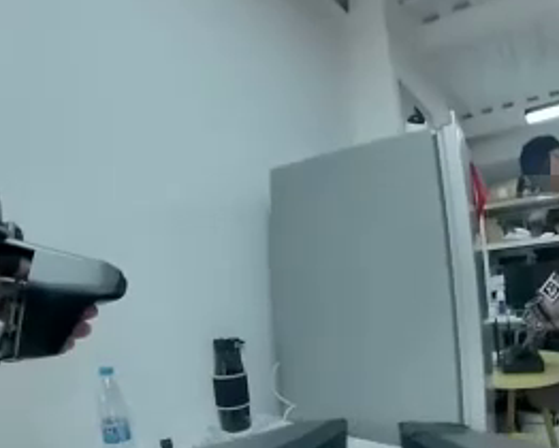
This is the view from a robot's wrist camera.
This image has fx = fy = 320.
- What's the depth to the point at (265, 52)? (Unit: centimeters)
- It's roughly 126.4 centimeters from the lens.
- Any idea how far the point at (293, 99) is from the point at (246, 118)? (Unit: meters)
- Looks like 0.292 meters.
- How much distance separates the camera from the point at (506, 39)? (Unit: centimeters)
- It's roughly 195.0 centimeters from the lens.
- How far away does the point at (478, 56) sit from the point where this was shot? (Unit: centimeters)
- 220.8 centimeters.
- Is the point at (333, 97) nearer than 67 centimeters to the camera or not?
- No.
